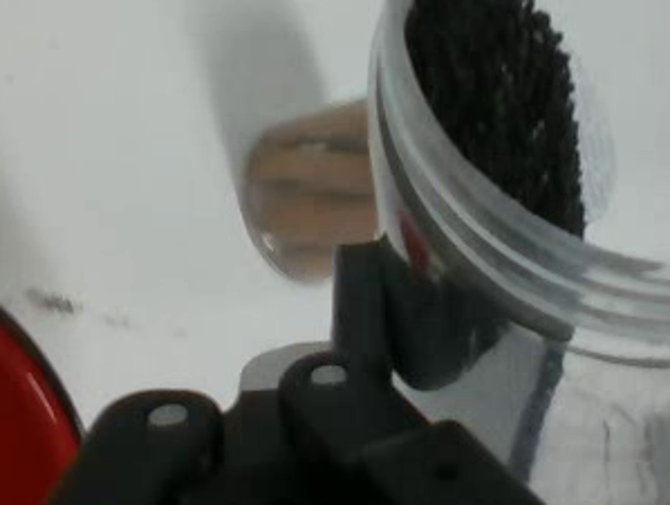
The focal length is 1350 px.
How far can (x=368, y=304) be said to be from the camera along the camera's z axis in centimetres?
17.1

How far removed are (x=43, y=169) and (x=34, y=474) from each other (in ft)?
0.381

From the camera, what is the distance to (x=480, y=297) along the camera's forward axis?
0.158m

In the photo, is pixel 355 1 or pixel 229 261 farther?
pixel 355 1

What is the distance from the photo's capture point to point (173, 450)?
134 mm

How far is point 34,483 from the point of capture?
0.338 m

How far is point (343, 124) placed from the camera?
0.462 metres

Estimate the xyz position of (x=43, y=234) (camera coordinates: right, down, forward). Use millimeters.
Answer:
(-89, -6, 416)

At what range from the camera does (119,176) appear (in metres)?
0.443

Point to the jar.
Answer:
(659, 164)

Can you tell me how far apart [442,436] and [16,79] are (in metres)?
0.324

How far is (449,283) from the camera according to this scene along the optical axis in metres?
0.161

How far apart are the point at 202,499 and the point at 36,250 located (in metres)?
0.287

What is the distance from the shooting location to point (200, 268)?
0.463 meters

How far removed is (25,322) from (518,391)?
0.866 feet

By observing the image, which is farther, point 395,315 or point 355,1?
point 355,1

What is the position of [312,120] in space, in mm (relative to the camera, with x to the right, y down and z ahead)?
(-8, -47, 479)

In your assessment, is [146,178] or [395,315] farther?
[146,178]
